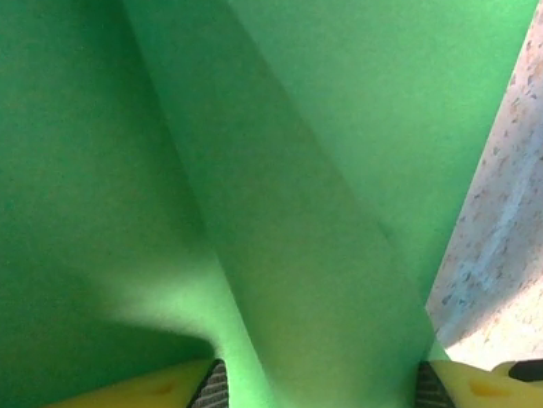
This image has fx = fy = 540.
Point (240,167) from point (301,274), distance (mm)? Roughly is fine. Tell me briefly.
Looks like 24 millimeters.
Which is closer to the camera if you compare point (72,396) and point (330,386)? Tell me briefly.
Point (72,396), by the look of it.
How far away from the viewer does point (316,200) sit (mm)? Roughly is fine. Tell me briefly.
Around 85 millimeters.
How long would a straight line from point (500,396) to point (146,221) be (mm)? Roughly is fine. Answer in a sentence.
It comes to 54 millimeters.
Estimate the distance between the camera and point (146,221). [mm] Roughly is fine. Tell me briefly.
Depth: 70 millimeters.
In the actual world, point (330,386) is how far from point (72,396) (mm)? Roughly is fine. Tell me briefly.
Straight line: 46 millimeters.
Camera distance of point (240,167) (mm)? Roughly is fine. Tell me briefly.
Somewhere near 74 millimeters.
